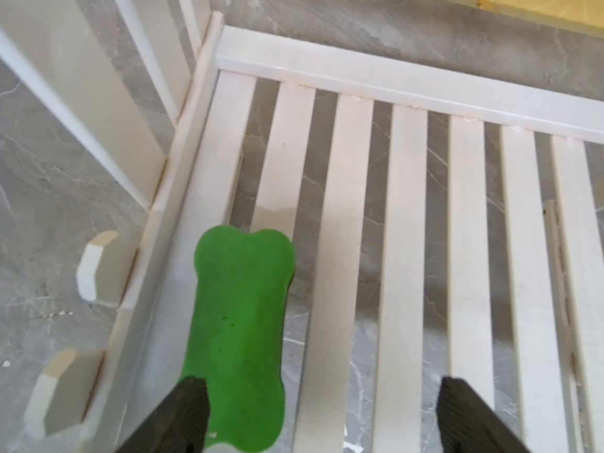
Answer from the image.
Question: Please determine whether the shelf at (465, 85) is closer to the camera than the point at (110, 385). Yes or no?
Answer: no

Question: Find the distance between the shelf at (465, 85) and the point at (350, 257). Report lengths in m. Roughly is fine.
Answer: about 0.11 metres

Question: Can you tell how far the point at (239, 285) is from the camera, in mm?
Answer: about 139 millimetres

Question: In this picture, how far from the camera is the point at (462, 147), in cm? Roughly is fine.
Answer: about 18 centimetres

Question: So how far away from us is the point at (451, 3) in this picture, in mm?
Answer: about 394 millimetres

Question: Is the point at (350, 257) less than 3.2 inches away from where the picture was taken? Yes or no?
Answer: no

